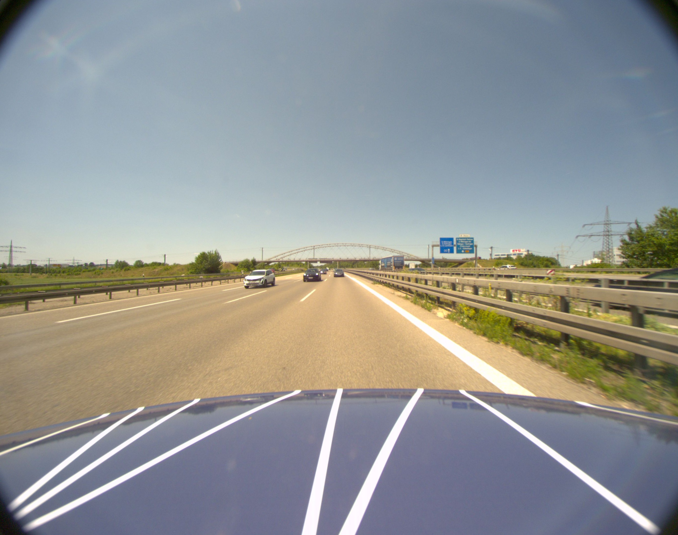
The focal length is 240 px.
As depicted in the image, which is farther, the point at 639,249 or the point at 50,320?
the point at 639,249

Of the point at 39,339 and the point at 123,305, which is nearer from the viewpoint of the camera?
the point at 39,339

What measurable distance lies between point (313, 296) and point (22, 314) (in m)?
13.5

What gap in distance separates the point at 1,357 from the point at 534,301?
35.9ft

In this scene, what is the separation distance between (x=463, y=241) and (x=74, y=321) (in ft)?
249

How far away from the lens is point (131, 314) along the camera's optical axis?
9919mm

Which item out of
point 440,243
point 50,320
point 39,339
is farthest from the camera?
point 440,243

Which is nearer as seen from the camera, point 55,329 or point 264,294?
point 55,329

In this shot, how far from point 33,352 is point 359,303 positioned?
31.9 ft

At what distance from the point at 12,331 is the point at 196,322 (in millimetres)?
5574

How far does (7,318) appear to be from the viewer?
10.1 metres

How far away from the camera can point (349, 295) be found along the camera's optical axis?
1431 cm

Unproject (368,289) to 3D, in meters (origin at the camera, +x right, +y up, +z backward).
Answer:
(2.14, -1.44, -17.85)

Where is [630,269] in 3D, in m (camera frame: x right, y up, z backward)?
(34.33, 0.03, -28.16)

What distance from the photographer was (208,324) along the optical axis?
750 cm

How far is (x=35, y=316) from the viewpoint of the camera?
1025cm

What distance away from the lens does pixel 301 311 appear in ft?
30.6

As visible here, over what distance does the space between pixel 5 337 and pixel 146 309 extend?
4398 mm

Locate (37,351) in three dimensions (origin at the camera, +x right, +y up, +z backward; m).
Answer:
(-6.90, -1.84, -5.41)

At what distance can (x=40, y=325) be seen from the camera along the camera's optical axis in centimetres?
832

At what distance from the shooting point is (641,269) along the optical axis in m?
27.0

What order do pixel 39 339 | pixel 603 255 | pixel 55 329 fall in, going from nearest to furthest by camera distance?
1. pixel 39 339
2. pixel 55 329
3. pixel 603 255

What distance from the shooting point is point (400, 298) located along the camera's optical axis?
12436 mm
